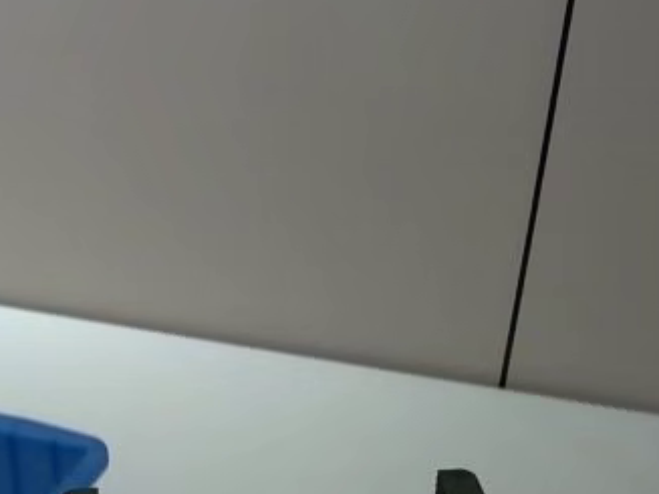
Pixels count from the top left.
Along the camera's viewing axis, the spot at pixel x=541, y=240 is 547 millimetres out.
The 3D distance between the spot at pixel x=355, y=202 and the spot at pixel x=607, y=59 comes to 180 millimetres.
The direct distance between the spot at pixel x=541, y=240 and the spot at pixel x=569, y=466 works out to 148 millimetres.
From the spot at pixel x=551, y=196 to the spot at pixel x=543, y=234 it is 27 millimetres.
